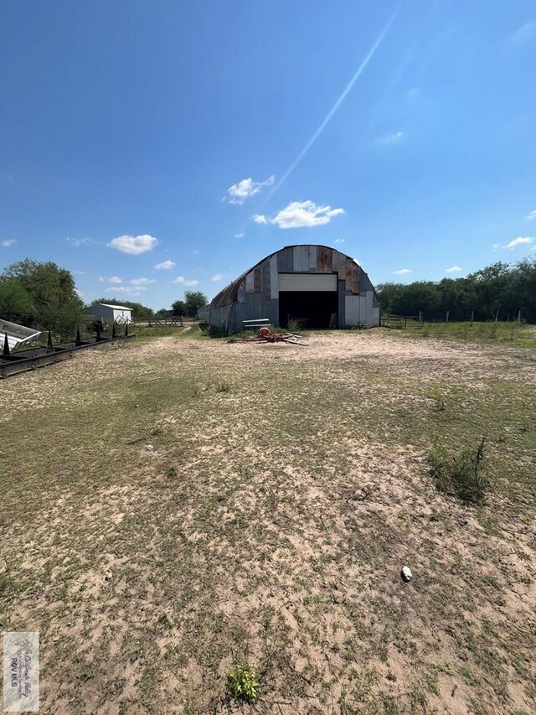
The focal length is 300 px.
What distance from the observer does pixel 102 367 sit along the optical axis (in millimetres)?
10711

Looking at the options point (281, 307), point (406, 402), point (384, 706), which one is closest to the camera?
point (384, 706)

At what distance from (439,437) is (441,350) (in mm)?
10108

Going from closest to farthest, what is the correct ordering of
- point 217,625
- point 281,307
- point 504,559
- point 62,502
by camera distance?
1. point 217,625
2. point 504,559
3. point 62,502
4. point 281,307

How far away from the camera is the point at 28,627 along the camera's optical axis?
1.99 m

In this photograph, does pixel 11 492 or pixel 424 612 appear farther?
pixel 11 492

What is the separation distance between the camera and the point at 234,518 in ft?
9.77

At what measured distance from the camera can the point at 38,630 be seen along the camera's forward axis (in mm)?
1970

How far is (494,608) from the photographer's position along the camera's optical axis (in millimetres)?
2100

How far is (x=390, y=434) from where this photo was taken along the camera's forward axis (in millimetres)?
4766

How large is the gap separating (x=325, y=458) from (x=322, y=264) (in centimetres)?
2225

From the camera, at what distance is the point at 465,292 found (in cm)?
4791

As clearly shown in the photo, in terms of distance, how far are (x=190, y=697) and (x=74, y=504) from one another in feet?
7.59

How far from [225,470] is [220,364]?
7525mm

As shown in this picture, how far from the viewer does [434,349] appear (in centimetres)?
1360

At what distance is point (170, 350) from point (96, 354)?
3.24 m

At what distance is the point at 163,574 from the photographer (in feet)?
7.75

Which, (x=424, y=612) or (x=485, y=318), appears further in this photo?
(x=485, y=318)

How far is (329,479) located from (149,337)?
22.5 meters

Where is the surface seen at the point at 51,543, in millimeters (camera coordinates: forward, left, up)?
(2693, 1936, -1663)

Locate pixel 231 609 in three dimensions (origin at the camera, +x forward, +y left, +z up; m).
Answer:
(2.10, 0.25, -1.76)

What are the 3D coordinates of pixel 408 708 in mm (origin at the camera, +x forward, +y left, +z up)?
(1566, -730, -1825)

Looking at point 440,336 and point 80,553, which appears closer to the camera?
point 80,553
